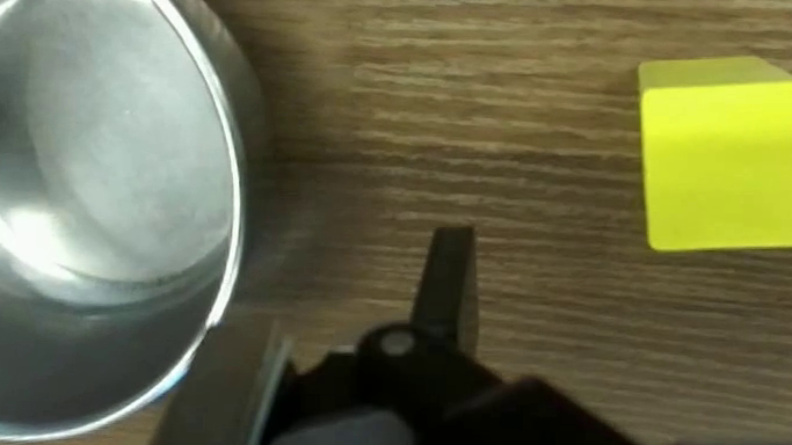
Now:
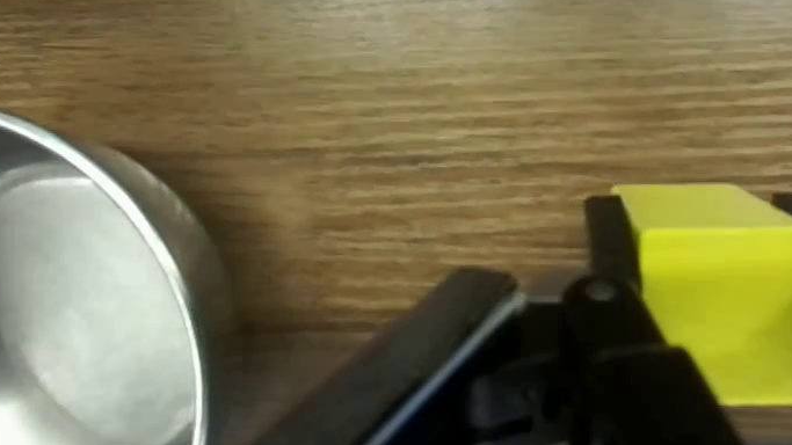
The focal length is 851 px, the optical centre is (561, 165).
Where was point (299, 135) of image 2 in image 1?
out of view
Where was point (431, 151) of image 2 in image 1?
out of view
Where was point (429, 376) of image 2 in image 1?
on the gripper
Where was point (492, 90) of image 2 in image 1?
out of view
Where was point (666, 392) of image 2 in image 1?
on the gripper
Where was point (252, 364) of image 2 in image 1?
[284, 191]
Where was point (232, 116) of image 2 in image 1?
out of view
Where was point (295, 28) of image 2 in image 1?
out of view
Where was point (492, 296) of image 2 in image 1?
on the gripper
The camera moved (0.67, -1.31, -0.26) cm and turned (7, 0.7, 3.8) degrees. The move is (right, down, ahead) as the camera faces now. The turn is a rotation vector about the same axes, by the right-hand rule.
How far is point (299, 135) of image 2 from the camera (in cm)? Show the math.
Same point in image 1: out of view, so can't triangulate
Estimated depth: about 21.8 cm
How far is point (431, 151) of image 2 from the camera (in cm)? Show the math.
Same point in image 1: out of view, so can't triangulate
Estimated depth: about 21.6 cm
